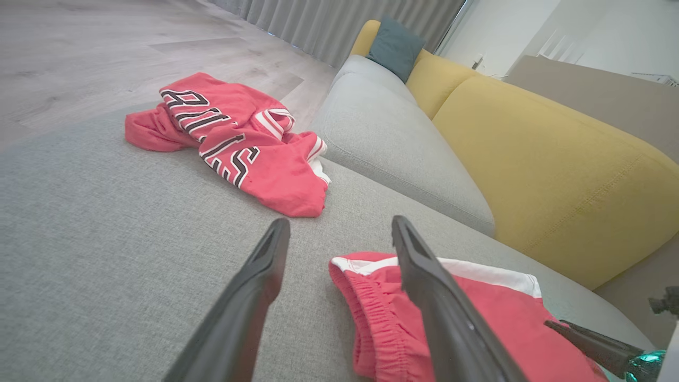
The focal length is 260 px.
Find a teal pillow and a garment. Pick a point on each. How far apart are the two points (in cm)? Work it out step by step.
Teal pillow: at (397, 44), depth ≈ 241.7 cm
Garment: at (218, 117), depth ≈ 27.5 cm
Offset across the image ≈ 155.9 cm
Depth offset = 241.7 - 27.5 = 214.2 cm
Straight-line distance = √(offset across the image² + depth offset²) = √(155.9² + 214.2²) = 264.9 cm
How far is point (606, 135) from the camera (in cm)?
60.2
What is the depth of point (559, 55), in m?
1.48
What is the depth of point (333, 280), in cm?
20.8
